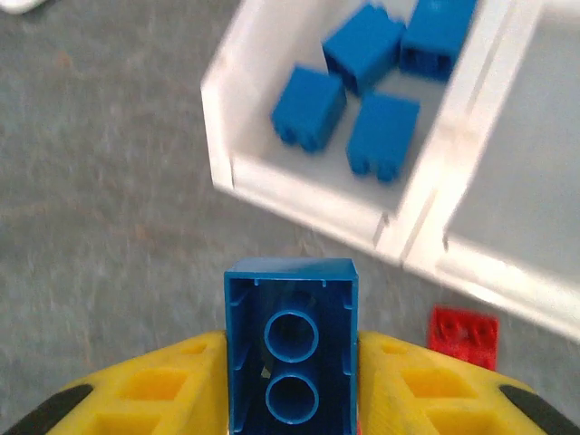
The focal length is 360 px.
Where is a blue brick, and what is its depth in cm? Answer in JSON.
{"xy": [361, 52], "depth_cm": 20.6}
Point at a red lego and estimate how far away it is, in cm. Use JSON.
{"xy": [462, 334], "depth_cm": 18.4}
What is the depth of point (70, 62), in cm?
30.7
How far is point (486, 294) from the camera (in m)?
0.17
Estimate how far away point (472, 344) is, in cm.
18.1
